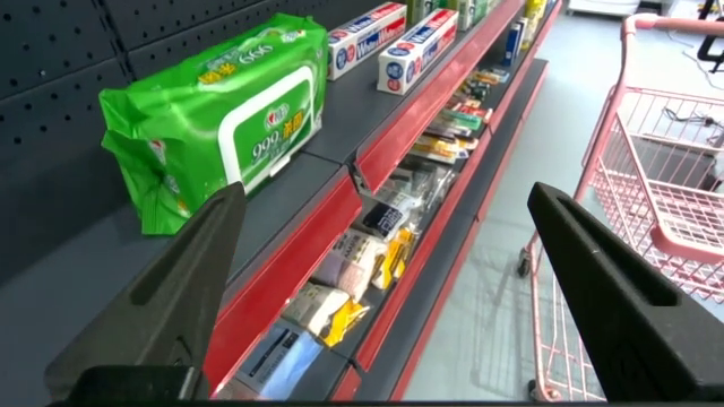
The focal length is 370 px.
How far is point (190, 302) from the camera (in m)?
0.086
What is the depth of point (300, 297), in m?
0.682
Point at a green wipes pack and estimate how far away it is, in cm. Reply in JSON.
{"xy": [209, 123], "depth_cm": 24.4}
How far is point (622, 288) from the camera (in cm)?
8.2
